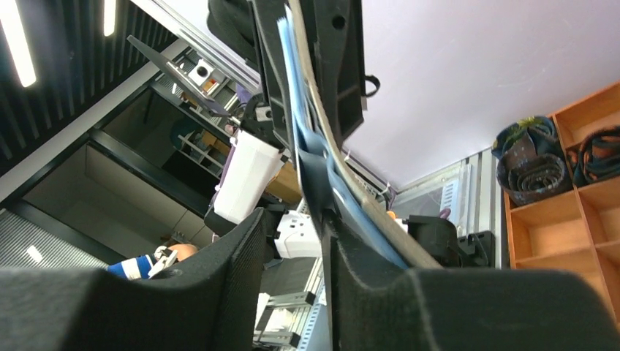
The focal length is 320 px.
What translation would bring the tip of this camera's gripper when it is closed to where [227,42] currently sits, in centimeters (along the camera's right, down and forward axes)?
(-6.9, -14.3, 14.5)

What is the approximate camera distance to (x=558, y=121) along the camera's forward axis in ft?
1.602

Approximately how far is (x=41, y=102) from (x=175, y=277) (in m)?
3.963

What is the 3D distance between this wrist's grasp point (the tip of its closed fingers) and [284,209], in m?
0.369

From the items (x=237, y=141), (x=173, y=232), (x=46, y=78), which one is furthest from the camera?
(x=173, y=232)

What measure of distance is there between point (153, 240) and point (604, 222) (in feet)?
15.022

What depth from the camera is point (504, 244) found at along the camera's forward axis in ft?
1.588

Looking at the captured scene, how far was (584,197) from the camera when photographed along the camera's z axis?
388 millimetres

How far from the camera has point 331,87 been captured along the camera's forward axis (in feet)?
0.531

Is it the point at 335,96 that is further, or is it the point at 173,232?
the point at 173,232

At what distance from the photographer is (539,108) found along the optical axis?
0.549 meters

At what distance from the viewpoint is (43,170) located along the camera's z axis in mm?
3307

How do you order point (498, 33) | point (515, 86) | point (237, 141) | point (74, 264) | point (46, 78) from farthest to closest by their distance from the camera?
point (74, 264) → point (46, 78) → point (515, 86) → point (498, 33) → point (237, 141)

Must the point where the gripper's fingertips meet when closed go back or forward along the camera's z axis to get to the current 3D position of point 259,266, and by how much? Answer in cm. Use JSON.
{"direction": "back", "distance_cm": 3.3}

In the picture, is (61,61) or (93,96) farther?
(93,96)

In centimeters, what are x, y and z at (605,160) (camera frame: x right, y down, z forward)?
(35.0, -1.5, 36.6)

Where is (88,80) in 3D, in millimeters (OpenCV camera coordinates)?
(-2411, -1030, 3428)

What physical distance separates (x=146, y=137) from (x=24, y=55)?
7.029ft

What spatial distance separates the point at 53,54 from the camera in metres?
2.799

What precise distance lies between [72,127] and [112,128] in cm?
47.5

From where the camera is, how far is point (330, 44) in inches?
6.72

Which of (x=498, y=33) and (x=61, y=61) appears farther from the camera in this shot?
(x=61, y=61)

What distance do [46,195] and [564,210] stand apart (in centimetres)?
451.5

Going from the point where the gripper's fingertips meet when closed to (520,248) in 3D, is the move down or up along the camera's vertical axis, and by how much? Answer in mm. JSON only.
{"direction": "down", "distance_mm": 82}

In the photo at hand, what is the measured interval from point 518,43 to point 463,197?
28.4cm

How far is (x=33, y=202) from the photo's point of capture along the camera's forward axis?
338.7 cm

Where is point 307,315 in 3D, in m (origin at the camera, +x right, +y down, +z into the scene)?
(0.001, 0.369, 0.816)
